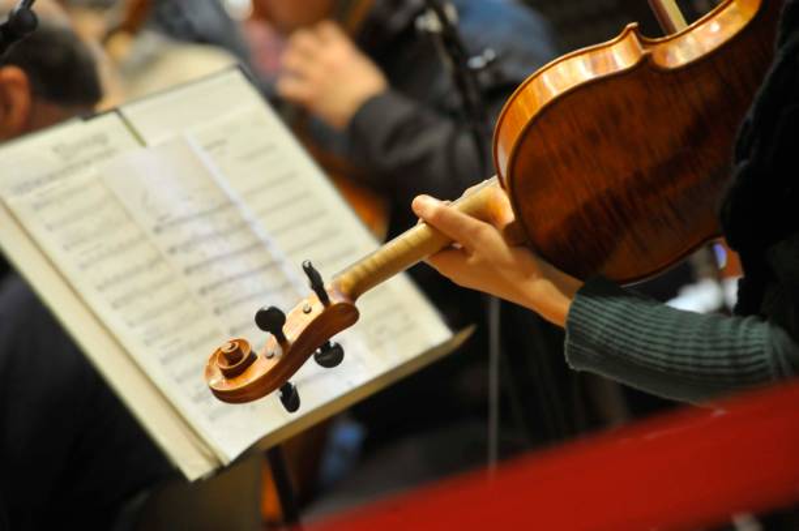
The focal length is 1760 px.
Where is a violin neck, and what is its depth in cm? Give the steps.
Location: (411, 245)
Opposite edges: (338, 291), (500, 189)
Span in pixels = sqrt((500 - 338)**2 + (291 - 189)**2) = 191 px
Actual span ~ 12.8 cm
Depth = focal length * actual span / span in pixels = 1760 * 12.8 / 191 = 117.9 cm
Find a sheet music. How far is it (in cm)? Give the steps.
Location: (295, 222)
Opposite edges: (191, 86), (402, 363)
Span in pixels = sqrt((402 - 191)**2 + (363 - 86)**2) = 348 px
Actual span ~ 29.4 cm
Depth = focal length * actual span / span in pixels = 1760 * 29.4 / 348 = 148.7 cm
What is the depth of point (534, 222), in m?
1.171
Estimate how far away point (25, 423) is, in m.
1.601
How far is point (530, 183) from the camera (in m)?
1.155
